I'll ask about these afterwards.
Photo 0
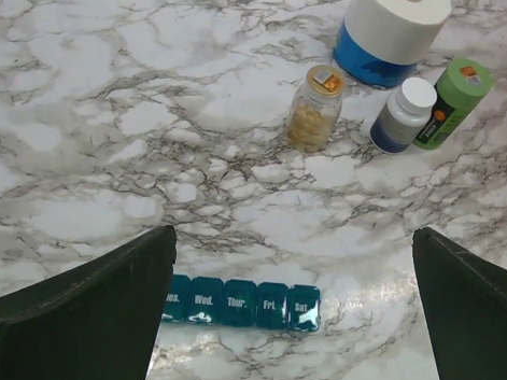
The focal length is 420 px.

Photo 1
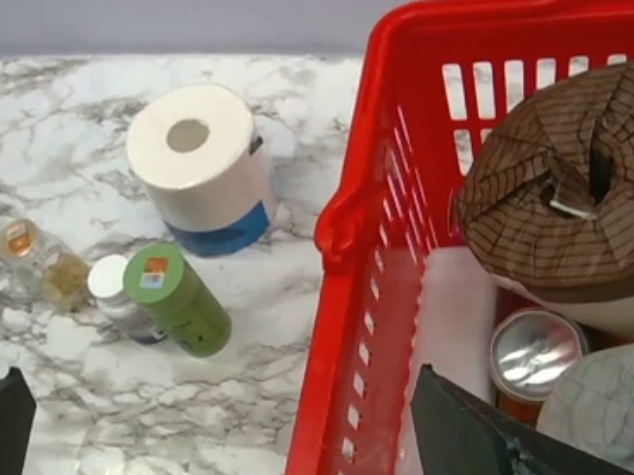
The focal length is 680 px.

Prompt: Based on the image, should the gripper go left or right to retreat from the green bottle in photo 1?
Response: right

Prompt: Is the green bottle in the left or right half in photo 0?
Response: right

